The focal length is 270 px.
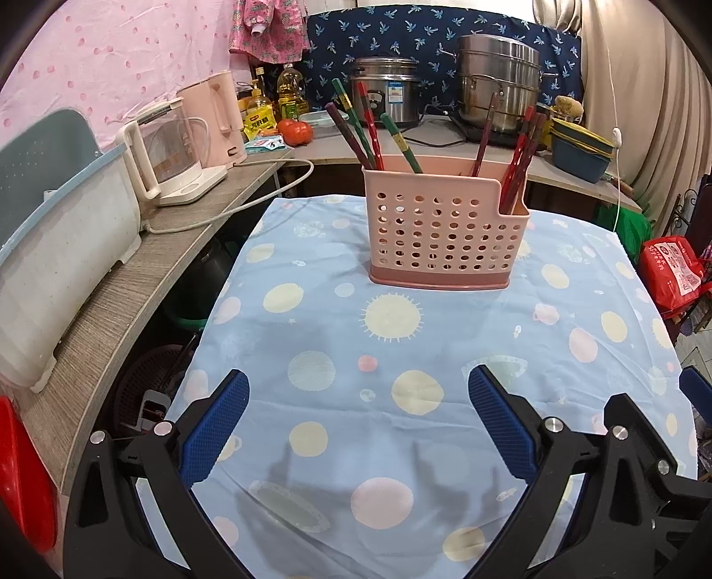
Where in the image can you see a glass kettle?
[171, 156]

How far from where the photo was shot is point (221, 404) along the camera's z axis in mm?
78

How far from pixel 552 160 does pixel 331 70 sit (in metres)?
0.93

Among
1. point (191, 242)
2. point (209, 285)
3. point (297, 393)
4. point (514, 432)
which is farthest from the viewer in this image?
point (209, 285)

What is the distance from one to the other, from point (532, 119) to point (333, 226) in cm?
33.9

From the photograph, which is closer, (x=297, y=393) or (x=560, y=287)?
(x=297, y=393)

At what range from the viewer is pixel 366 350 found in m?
0.27

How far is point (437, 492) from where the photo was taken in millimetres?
168

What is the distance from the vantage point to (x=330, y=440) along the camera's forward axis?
21.0 centimetres

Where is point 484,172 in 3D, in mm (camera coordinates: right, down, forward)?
(149, -136, 272)

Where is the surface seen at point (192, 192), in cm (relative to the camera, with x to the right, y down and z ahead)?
(-30.8, -18.3, 42.7)

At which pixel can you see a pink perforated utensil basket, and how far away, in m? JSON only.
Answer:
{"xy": [445, 232], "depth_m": 0.273}

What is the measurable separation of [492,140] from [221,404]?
88.2 cm

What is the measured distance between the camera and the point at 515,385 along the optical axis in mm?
224

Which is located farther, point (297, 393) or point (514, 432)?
point (297, 393)

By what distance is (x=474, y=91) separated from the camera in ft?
1.95

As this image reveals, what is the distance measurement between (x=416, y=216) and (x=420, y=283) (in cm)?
9.3

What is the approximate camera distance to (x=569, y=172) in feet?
1.86

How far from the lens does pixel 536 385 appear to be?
0.720 feet
